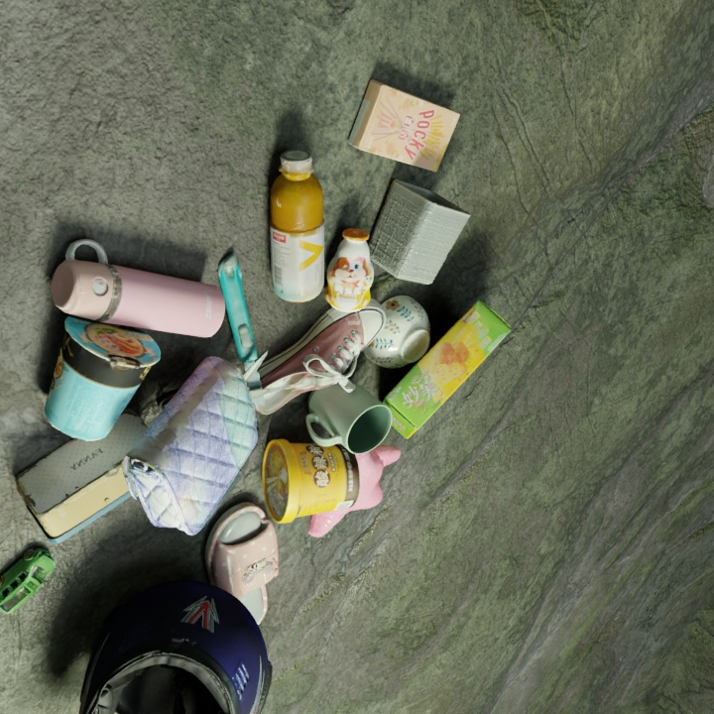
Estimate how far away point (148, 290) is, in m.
1.001
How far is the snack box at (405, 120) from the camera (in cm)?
118.7
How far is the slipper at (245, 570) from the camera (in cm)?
140.1
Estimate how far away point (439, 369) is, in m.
1.354
